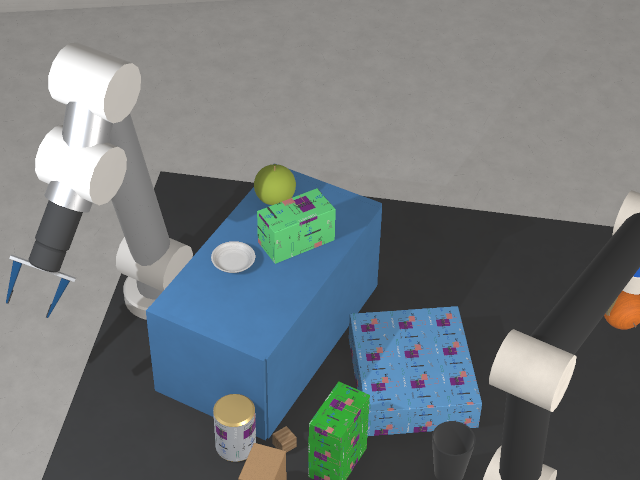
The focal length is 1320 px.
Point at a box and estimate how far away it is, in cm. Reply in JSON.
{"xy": [414, 369], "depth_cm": 246.2}
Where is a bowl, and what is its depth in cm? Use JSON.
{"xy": [233, 257], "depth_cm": 244.7}
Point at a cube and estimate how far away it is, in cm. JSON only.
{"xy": [284, 439], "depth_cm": 239.2}
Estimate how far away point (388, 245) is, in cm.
279.9
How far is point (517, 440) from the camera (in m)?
2.044
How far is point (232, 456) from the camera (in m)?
2.379
